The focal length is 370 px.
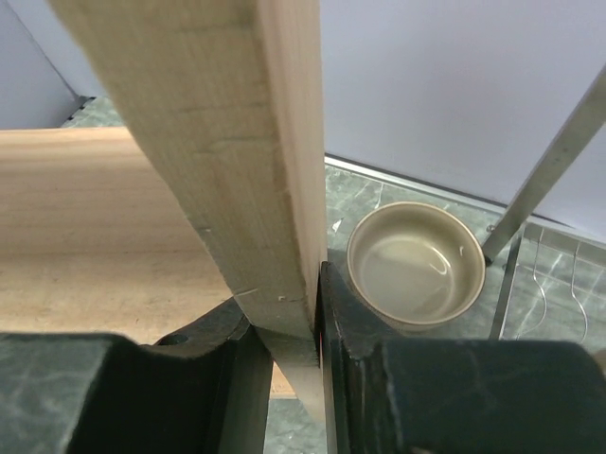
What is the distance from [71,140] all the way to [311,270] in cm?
16.4

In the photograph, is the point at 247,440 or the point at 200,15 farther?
the point at 247,440

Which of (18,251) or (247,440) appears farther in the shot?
(18,251)

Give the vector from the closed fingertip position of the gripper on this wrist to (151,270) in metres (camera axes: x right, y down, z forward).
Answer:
(-0.091, 0.010, 0.077)

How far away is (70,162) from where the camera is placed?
0.193 metres

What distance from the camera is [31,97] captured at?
0.609 meters

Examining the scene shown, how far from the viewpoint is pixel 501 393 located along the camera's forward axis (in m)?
0.030

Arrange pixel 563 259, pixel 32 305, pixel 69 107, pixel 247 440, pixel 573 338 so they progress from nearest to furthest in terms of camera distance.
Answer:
pixel 247 440, pixel 32 305, pixel 573 338, pixel 563 259, pixel 69 107

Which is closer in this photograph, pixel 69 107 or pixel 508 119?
pixel 508 119

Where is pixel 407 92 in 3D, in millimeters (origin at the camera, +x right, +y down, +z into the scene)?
(111, -151, 423)

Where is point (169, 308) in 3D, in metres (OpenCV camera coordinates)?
(-0.081, 0.048, 0.213)

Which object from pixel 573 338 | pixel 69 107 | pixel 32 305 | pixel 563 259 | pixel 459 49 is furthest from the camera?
pixel 69 107

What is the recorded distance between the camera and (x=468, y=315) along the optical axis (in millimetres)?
417

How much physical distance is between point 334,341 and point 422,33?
376mm

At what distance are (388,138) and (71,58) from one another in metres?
0.529

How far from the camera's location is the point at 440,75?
393 millimetres

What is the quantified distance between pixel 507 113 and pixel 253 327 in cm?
41.6

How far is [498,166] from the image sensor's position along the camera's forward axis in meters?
0.464

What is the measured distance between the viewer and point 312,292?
0.095 metres

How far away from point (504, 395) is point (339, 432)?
39 mm

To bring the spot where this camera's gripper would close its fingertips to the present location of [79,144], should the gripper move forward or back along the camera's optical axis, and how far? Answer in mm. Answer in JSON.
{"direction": "forward", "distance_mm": 37}

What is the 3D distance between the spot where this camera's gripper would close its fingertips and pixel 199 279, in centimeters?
9.4

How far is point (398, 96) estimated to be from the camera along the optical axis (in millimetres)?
431

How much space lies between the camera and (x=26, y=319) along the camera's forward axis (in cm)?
21.8

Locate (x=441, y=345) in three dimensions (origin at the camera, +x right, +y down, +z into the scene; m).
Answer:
(0.012, 0.011, 0.033)

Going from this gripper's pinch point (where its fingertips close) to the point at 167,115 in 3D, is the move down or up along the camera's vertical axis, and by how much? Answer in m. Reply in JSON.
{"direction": "up", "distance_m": 0.031}

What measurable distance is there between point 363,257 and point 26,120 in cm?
59.5
